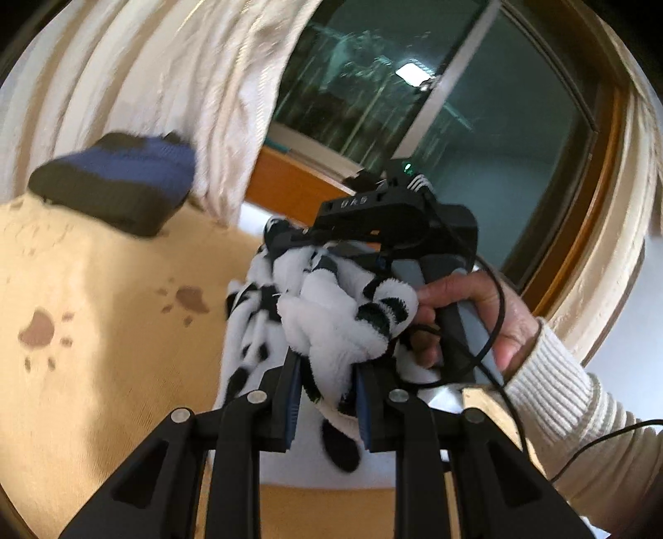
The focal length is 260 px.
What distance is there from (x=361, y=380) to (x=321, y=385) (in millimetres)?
19

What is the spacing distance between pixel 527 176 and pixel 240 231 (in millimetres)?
1003

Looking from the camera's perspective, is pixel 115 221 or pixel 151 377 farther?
pixel 115 221

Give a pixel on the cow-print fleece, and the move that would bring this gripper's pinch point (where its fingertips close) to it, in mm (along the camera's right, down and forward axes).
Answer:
[332, 324], offset (2, -17, -27)

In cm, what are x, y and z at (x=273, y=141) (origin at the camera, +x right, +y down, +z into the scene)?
(-11.6, -30.0, 48.5)

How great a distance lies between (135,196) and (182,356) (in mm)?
212

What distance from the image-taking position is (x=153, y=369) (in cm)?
14.4

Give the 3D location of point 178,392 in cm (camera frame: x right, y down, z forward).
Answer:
(-10.3, 7.8, 14.3)

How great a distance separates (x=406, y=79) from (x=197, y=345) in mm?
725

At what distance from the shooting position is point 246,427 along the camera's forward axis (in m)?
0.060

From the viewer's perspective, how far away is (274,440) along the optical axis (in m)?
0.061

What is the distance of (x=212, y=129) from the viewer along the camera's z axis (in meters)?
0.326

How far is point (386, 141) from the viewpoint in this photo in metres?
0.563

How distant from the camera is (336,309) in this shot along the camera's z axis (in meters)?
0.110

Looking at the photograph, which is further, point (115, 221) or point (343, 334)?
point (115, 221)

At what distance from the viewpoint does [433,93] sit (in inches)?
18.09

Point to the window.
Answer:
(477, 137)

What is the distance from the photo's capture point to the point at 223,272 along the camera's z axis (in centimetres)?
30.4

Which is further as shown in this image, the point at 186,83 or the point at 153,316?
the point at 186,83
